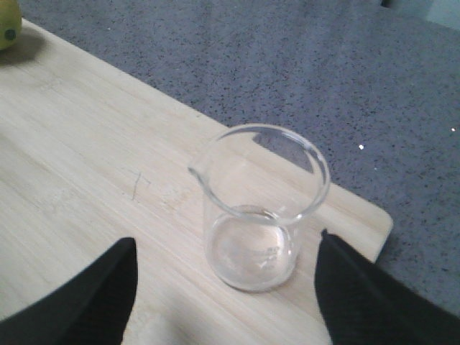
fingertip distance (the cutting board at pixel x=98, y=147):
13.6 cm
